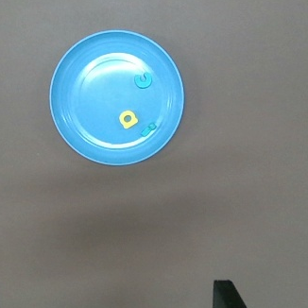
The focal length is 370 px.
Along the line the hand is pointing, how far ahead of the fingertips does the blue plate near 84,103 lie?
about 15.9in
By how much, and which way, is the blue plate near 84,103 off to the side of the gripper?
left by 2.3in
